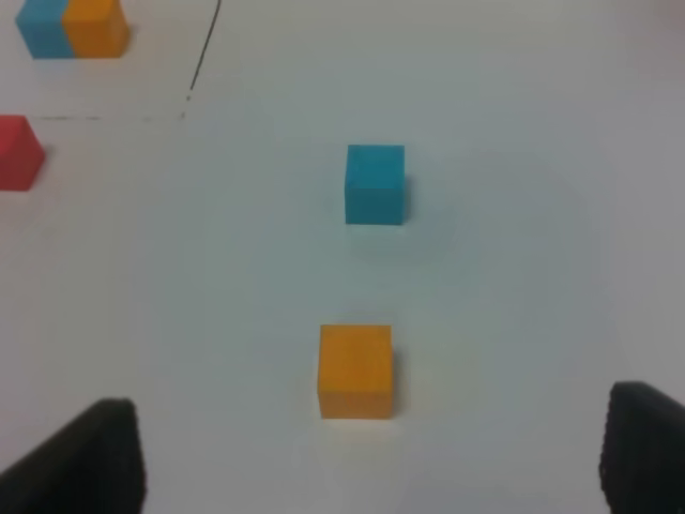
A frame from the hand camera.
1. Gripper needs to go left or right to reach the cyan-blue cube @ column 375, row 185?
Right.
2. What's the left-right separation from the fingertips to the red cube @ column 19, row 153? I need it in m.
Left by 0.198 m.
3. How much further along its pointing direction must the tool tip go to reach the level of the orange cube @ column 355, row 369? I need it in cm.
Approximately 17.4 cm.
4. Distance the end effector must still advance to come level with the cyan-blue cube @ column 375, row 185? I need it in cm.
Approximately 27.4 cm.
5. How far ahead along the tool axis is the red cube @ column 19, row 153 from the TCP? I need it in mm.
Approximately 316 mm.
